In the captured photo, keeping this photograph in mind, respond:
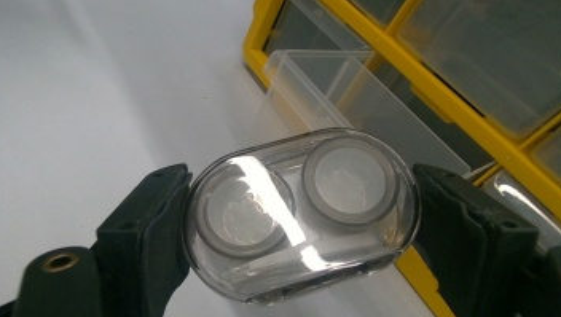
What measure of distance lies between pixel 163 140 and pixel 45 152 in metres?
0.076

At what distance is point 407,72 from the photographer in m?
0.252

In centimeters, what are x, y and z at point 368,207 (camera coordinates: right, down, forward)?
(2.0, 1.1, 7.9)

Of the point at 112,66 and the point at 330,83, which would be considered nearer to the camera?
the point at 330,83

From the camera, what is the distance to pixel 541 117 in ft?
0.668

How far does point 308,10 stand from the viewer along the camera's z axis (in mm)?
308

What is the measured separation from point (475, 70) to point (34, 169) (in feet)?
0.915

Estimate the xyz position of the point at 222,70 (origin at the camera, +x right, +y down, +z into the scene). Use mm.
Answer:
(-61, -91, 360)

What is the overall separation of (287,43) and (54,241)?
26.1 cm

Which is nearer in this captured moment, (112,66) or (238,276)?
(238,276)

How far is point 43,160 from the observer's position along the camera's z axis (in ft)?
0.675

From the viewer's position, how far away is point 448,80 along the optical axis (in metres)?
0.239

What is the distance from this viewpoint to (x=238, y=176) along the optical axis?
8.1cm

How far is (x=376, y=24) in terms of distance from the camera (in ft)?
0.883

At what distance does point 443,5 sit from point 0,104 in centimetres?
29.9

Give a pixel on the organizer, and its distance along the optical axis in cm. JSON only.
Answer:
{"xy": [443, 101], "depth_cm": 23.7}

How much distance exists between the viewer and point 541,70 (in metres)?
0.201

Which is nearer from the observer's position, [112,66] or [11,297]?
[11,297]
